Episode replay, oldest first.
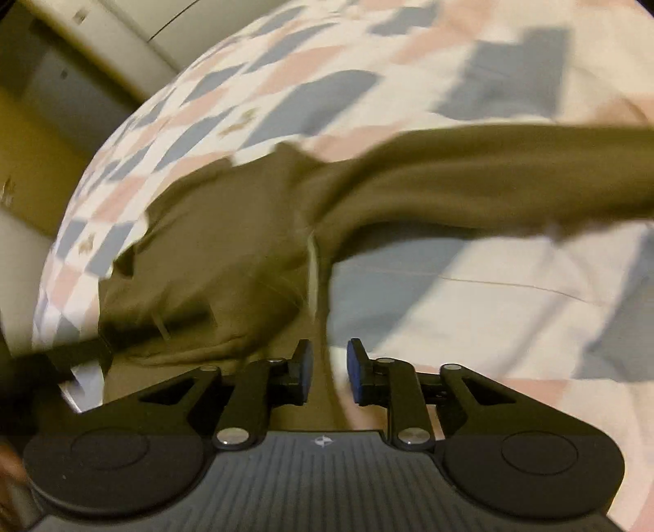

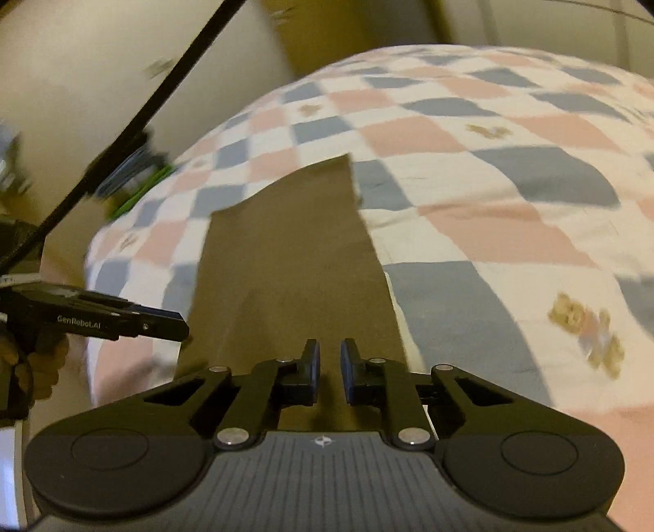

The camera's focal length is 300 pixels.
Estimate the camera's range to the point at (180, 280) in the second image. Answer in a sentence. Seen from the camera, the point at (180, 280) in the second image lies at a depth of 40.6 centimeters.
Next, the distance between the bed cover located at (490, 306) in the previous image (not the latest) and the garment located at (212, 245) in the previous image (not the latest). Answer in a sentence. As the crow flies, the bed cover located at (490, 306) in the previous image (not the latest) to the garment located at (212, 245) in the previous image (not the latest) is 28.9 centimeters.
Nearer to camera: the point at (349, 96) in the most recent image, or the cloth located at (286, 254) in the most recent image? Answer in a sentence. Between the point at (349, 96) in the most recent image and the cloth located at (286, 254) in the most recent image, the one more in the foreground is the cloth located at (286, 254) in the most recent image.
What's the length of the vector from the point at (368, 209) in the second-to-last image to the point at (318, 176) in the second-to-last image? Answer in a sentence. The actual distance between the point at (368, 209) in the second-to-last image and the point at (318, 176) in the second-to-last image is close to 8.0 centimeters.
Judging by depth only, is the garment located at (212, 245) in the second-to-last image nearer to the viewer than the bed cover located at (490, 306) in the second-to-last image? No
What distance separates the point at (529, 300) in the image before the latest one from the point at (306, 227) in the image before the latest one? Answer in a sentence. The point at (306, 227) in the image before the latest one lies at a distance from the point at (529, 300) in the image before the latest one of about 17.8 centimeters.
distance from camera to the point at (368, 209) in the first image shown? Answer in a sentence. Seen from the camera, the point at (368, 209) in the first image shown lies at a depth of 21.2 centimeters.
